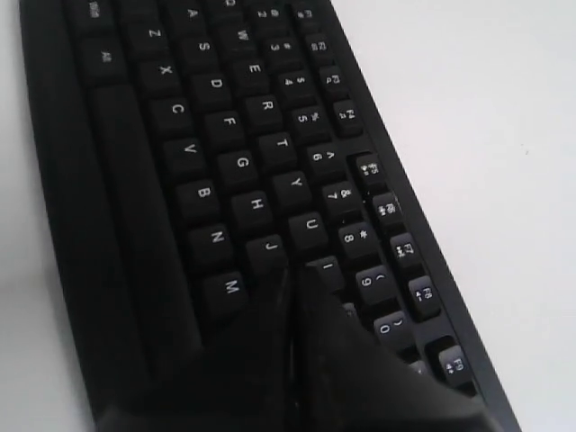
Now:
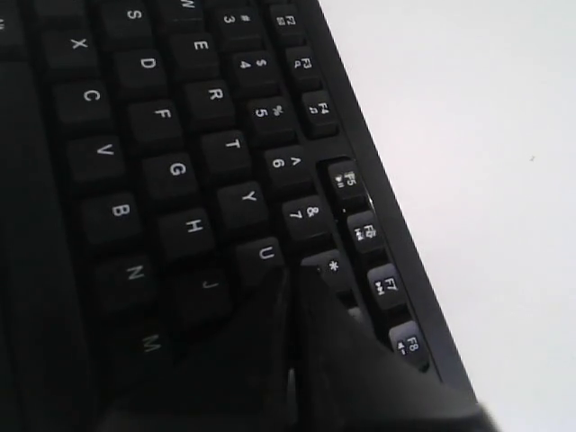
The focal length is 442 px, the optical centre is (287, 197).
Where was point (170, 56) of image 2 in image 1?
[232, 77]
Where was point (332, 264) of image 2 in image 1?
[362, 232]
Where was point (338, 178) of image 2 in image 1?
[364, 168]
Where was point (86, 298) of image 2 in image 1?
[184, 255]
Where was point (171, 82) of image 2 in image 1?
[233, 97]
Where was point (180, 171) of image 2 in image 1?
[244, 163]
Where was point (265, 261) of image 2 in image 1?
[311, 230]
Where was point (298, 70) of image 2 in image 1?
[329, 85]
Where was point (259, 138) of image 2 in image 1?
[302, 138]
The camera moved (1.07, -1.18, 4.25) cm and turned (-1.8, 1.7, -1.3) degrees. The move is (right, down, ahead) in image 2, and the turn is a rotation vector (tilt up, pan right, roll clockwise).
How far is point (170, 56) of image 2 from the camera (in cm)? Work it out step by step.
In image 1: (232, 77)
Lens distortion: small
With the camera's turn undone = (232, 77) rotated by (1.8, -1.7, 1.3) degrees = (221, 60)
Disparity in x = 221 − 170 = 51 px
Pixels from centre = 221 − 287 = -66 px
Depth = (focal length × move right − pixels from centre × move ahead) ÷ disparity = (442 × 1.07 − (-66) × 4.25) ÷ 51 = (472.94 − (-280.5)) ÷ 51 = 753.44 ÷ 51 = 14.8 cm
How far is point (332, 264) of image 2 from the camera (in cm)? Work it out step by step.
In image 1: (362, 232)
Lens distortion: small
With the camera's turn undone = (362, 232) rotated by (1.8, -1.7, 1.3) degrees = (348, 219)
Disparity in y = 219 − 264 = -45 px
Pixels from centre = 219 − 197 = 22 px
Depth = (focal length × move down − pixels from centre × move ahead) ÷ disparity = (442 × (-1.18) − 22 × 4.25) ÷ (-45) = (-521.56 − 93.5) ÷ (-45) = -615.06 ÷ (-45) = 13.7 cm
